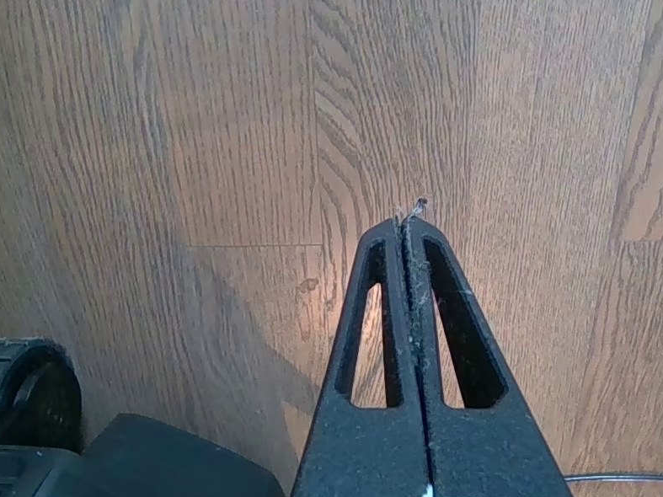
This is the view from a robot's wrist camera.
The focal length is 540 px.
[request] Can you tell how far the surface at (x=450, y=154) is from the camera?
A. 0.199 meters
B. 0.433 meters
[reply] B
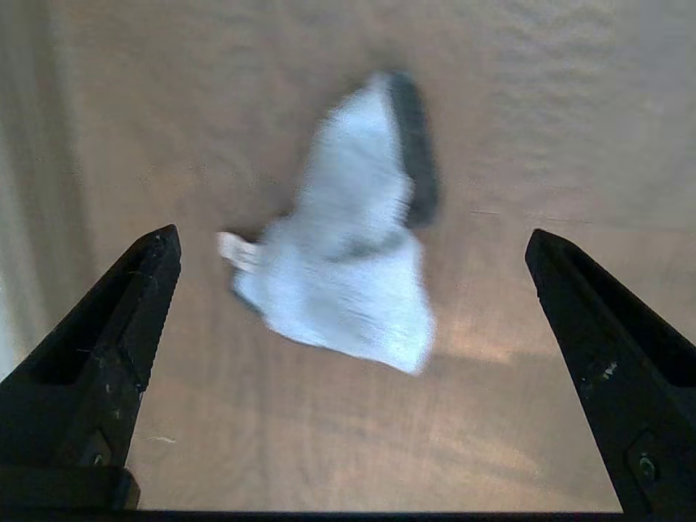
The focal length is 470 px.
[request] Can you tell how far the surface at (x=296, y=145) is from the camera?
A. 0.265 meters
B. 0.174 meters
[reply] A
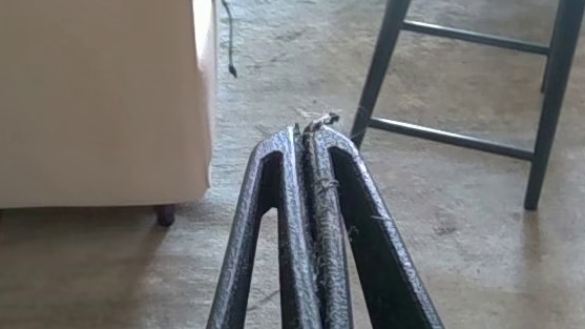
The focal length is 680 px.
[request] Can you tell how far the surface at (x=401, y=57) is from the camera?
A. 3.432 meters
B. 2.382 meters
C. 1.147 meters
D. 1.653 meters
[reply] D
